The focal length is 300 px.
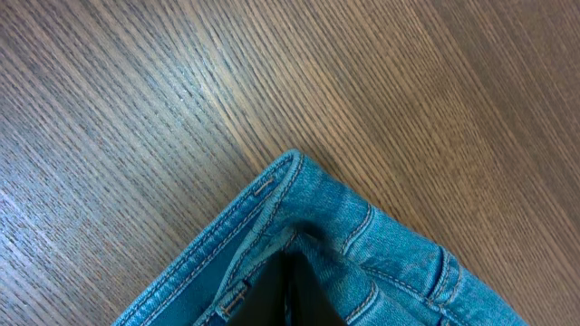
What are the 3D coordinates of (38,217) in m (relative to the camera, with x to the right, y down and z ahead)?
(-0.088, 0.019, 0.102)

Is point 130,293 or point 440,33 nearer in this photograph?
point 130,293

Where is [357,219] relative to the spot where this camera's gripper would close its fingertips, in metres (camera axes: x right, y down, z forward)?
(0.026, -0.013, 0.016)

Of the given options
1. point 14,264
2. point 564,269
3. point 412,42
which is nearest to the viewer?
point 14,264

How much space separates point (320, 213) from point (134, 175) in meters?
0.070

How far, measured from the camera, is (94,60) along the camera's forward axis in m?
0.105

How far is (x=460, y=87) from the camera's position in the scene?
0.455 ft

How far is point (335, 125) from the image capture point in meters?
0.126

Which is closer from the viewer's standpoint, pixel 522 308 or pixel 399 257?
pixel 399 257

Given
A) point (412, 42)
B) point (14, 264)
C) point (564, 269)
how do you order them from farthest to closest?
point (564, 269) → point (412, 42) → point (14, 264)

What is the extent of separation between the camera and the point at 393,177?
13.2cm

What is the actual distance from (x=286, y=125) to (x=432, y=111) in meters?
0.070

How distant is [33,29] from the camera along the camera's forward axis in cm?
10.0

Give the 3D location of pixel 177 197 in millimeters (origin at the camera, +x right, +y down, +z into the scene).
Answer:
(-43, 13, 112)

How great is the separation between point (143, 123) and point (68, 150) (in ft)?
0.089

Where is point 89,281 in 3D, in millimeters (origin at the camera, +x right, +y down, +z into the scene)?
(-73, 43, 106)

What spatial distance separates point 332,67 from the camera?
12.4 cm

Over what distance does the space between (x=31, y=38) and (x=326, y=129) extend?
11.1 cm

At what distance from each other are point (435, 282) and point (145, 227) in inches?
4.67

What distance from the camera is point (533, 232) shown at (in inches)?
5.96

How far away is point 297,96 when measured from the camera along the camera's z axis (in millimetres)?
121

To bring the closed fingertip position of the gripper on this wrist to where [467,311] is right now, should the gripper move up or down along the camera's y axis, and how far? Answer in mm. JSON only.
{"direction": "down", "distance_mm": 32}

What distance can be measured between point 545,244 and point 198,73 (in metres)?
0.190

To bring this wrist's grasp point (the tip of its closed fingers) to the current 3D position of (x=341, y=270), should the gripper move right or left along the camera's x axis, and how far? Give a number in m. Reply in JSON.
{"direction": "right", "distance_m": 0.020}

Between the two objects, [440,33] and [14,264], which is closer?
[14,264]

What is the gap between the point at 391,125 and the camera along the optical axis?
131mm

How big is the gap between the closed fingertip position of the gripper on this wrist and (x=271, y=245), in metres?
0.014
